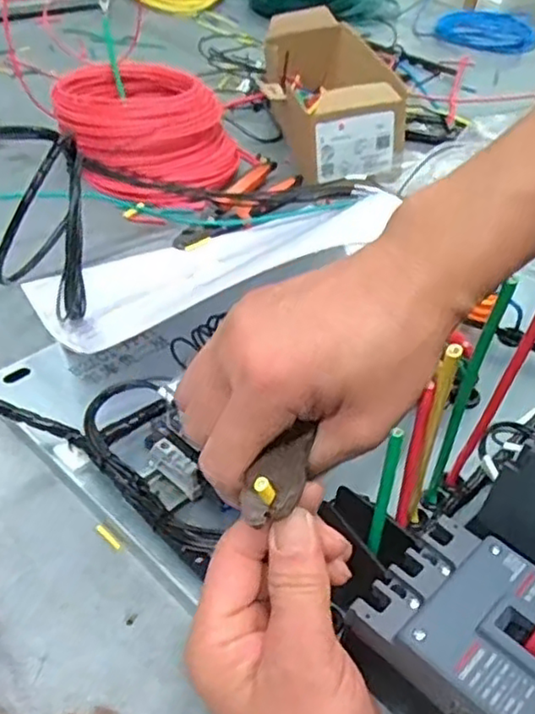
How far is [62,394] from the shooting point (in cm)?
45.7

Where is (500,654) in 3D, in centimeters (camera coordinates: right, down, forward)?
(9.6, 12.3, 26.0)

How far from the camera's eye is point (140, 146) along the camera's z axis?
2.225ft

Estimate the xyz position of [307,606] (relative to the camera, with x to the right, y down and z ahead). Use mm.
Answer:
(16, 100, 256)

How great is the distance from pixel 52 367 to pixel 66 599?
0.181 m

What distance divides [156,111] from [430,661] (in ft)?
1.967

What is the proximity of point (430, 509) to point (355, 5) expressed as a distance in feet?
3.445

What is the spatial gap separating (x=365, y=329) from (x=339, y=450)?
0.179 feet

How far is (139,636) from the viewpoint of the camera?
0.338m

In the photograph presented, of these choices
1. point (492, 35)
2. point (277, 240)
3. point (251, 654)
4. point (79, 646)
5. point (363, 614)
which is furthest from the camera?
point (492, 35)

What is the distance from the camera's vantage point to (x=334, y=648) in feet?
0.821

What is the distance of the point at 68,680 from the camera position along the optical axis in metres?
0.319

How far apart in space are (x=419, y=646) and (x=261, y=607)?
0.225ft

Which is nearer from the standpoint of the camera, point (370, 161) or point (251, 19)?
point (370, 161)

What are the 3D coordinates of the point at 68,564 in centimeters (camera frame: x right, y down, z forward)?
(-11.4, 11.9, 37.1)

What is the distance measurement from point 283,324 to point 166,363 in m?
0.225

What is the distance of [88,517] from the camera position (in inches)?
15.46

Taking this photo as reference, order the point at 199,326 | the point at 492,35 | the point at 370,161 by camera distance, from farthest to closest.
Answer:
the point at 492,35 → the point at 370,161 → the point at 199,326

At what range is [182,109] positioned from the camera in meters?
0.700

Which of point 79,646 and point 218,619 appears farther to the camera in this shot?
point 79,646

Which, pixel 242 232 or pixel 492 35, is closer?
pixel 242 232

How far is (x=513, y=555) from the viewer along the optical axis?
29.8 centimetres

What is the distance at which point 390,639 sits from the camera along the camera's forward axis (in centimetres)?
27.3
